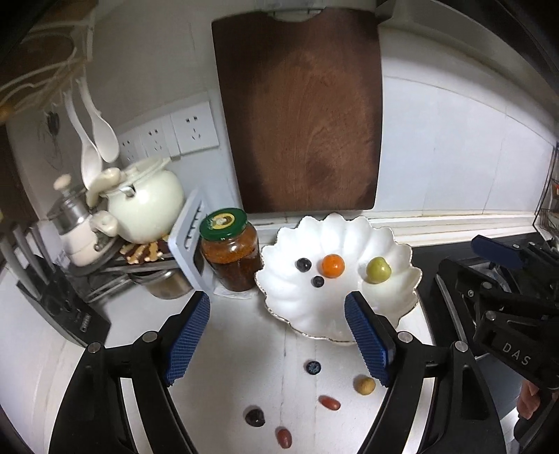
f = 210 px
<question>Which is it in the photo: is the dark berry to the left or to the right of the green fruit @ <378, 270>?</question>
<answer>Left.</answer>
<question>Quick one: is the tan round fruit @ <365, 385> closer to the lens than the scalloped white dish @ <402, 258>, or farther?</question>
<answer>Closer.</answer>
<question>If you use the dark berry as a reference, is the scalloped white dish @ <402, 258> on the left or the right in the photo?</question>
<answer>Right.</answer>
